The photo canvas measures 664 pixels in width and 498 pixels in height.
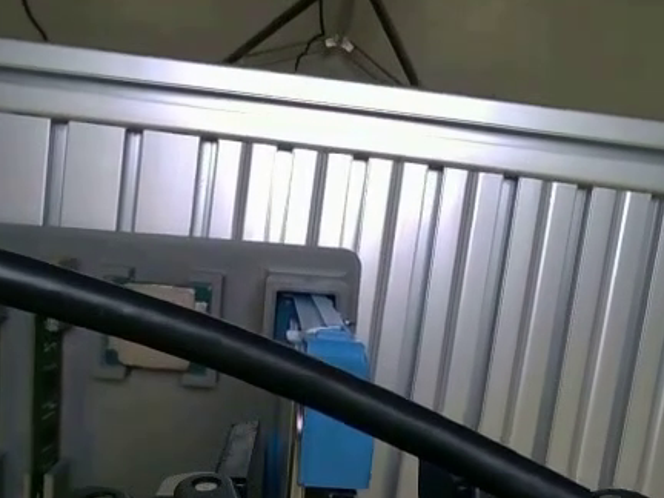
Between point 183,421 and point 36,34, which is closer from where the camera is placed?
point 183,421

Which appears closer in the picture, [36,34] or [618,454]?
[618,454]

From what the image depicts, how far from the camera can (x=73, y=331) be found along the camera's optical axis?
1.014 feet

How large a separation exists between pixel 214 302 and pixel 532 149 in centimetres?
18.6

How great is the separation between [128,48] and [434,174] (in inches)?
38.57

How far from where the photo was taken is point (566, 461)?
1.107 feet

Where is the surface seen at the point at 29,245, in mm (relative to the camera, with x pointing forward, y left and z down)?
(306, 157, -2)

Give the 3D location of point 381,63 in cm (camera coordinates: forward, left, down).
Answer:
(110.3, -8.7, -32.9)

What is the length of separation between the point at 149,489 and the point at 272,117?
210 mm

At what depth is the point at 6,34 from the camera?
111.8 cm

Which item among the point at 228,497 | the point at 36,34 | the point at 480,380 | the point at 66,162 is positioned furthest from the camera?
the point at 36,34

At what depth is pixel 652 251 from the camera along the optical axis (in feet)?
1.107

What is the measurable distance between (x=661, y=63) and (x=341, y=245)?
45.64 inches

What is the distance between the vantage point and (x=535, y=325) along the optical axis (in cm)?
33.4

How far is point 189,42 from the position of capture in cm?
114.5

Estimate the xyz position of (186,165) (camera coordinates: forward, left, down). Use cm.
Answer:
(31.7, 7.7, -4.4)

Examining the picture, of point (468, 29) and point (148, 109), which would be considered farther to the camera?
point (468, 29)

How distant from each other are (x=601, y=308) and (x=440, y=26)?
97.7 cm

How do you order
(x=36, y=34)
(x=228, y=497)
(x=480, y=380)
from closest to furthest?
(x=228, y=497), (x=480, y=380), (x=36, y=34)

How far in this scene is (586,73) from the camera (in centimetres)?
121.7

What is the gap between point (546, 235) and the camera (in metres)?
0.333

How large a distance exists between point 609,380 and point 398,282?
0.426 ft

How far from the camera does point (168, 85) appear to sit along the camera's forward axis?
12.39 inches
